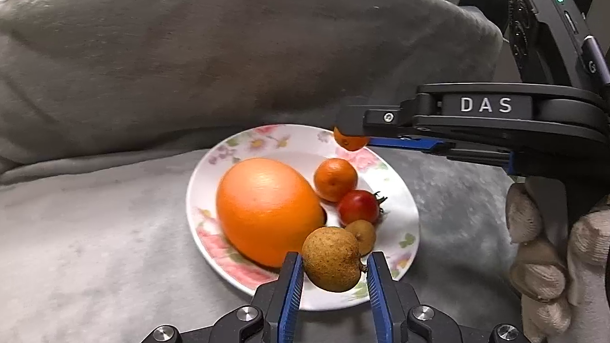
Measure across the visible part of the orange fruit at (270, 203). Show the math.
Actual size ≈ 6.0 cm
Edge pixels: (231, 243), (300, 175)
Size in the image = √((300 - 231)² + (243 - 175)²) = 97 px
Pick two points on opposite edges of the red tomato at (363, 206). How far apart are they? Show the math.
Actual size ≈ 3.3 cm
Edge pixels: (337, 208), (379, 205)
Size in the image = √((379 - 337)² + (208 - 205)²) = 42 px
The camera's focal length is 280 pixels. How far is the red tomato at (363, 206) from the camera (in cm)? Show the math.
Distance from the camera = focal length · actual size / size in the image = 280 · 3.3 / 42 = 22.0 cm
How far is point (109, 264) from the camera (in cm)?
14.8
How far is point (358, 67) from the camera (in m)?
0.281
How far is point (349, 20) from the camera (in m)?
0.236
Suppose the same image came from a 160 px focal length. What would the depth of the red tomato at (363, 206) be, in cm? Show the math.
Distance from the camera = focal length · actual size / size in the image = 160 · 3.3 / 42 = 12.6 cm
